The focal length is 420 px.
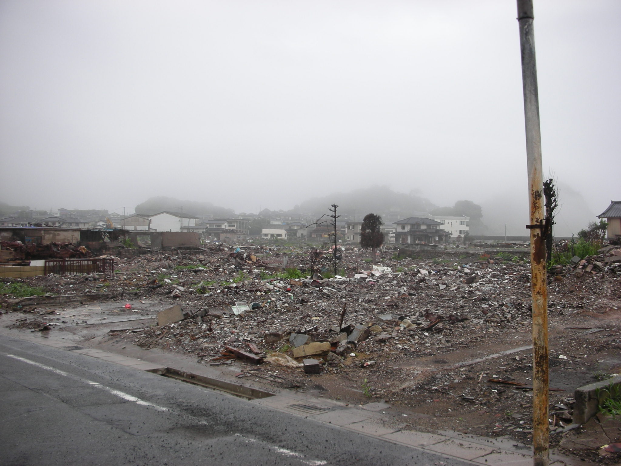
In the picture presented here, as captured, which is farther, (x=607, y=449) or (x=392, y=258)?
(x=392, y=258)

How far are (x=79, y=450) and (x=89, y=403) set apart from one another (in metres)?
1.59

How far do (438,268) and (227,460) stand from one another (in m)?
25.2

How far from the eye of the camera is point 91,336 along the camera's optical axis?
36.7 ft

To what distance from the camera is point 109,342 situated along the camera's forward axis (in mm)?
10539

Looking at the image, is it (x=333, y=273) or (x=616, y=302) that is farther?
(x=333, y=273)

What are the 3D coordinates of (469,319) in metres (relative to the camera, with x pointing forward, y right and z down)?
(10.80, 4.10, 2.24)

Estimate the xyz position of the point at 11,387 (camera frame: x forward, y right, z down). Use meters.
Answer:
(6.41, -4.58, 2.37)

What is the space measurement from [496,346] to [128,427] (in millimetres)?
6963

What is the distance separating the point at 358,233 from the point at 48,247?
164ft

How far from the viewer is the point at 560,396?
5488 mm

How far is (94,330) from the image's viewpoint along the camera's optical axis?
12.0m

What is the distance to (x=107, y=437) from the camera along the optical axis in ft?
15.4

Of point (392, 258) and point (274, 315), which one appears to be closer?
point (274, 315)

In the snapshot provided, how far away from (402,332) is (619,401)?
520cm

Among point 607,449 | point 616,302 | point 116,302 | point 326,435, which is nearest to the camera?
point 607,449

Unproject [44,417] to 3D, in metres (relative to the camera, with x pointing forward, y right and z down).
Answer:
(5.24, -3.34, 2.31)

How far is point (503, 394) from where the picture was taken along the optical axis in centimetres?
596

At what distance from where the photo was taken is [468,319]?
1083cm

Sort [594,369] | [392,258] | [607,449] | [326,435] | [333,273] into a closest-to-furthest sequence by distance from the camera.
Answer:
[607,449]
[326,435]
[594,369]
[333,273]
[392,258]

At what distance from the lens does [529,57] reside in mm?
3279

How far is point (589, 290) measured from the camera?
1296cm

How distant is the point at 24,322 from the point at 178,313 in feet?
17.2
